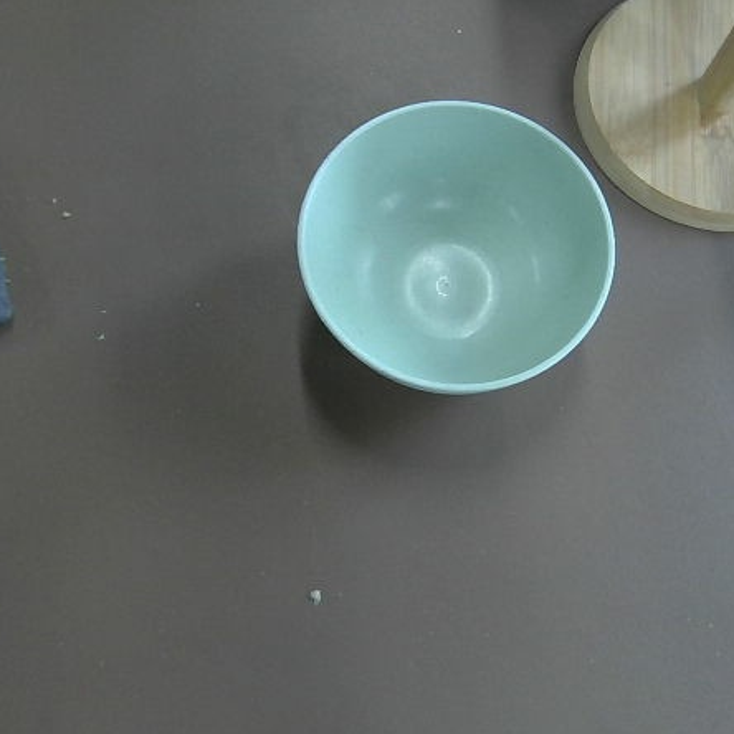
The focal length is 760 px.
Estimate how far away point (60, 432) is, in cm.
34.6
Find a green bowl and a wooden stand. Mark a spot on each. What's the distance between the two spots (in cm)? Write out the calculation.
Green bowl: pixel (458, 233), depth: about 36.7 cm
Wooden stand: pixel (714, 106), depth: about 39.2 cm
Gap across the image: about 15.0 cm
Depth gap = 39.2 - 36.7 = 2.5 cm
Total distance = sqrt(gap across the image^2 + depth gap^2) = sqrt(15.0^2 + 2.5^2) = 15.2 cm
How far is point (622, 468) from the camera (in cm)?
35.6
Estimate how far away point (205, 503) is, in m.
0.341
